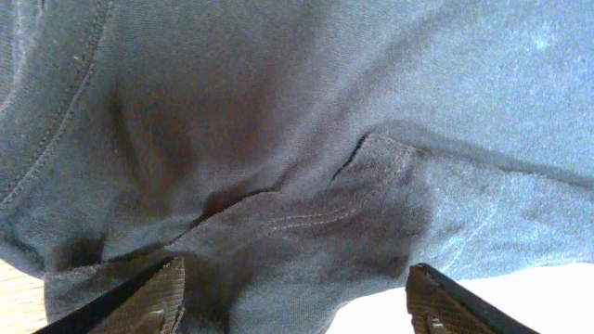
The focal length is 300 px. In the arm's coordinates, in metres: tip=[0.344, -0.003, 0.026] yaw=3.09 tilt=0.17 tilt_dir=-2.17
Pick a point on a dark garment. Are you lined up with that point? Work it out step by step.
Dark garment: at (312, 144)
Where the gripper would land: (288, 222)
Gap right in the image ~ 0.009 m
Gap up in the image ~ 0.034 m
Image right, in the arm's axes = (cos(yaw), sin(yaw)) = (cos(3.09), sin(3.09)) = (-0.999, 0.052)
Image up, in the arm's axes = (-sin(yaw), cos(yaw)) = (-0.052, -0.999)
Move = gap right * image right + gap up * image up = 0.009 * (-0.999, 0.052) + 0.034 * (-0.052, -0.999) = (-0.011, -0.033) m
Target = tip + move = (0.344, -0.003) + (-0.011, -0.033) = (0.333, -0.036) m
Length of the move = sqrt((-0.011)**2 + (-0.033)**2) = 0.035 m
Lined up (within 0.02 m)? 0.035 >= 0.02, so no
